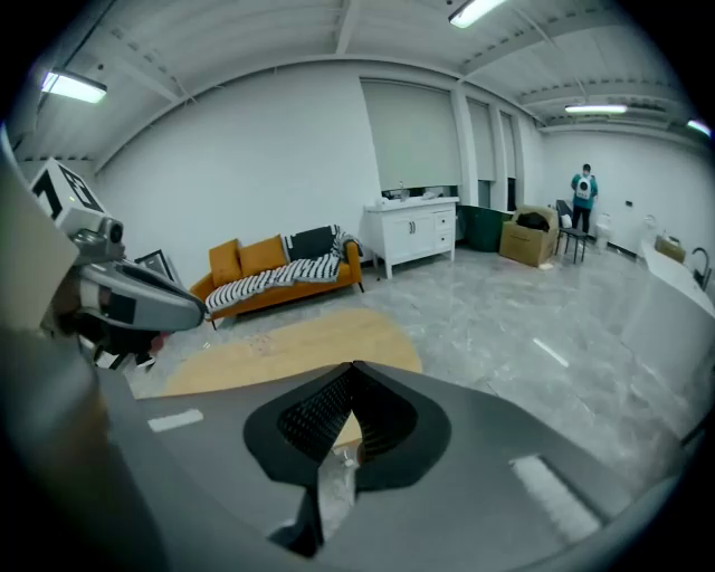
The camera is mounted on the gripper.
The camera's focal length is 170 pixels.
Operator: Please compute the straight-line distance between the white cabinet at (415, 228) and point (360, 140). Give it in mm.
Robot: 1269 millimetres
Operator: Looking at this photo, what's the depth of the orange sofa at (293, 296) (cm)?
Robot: 149 centimetres
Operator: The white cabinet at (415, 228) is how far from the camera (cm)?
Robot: 176 centimetres
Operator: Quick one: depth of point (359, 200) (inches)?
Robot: 77 inches
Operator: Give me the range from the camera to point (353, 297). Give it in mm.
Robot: 1679 millimetres
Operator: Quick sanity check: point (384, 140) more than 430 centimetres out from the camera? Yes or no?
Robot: No
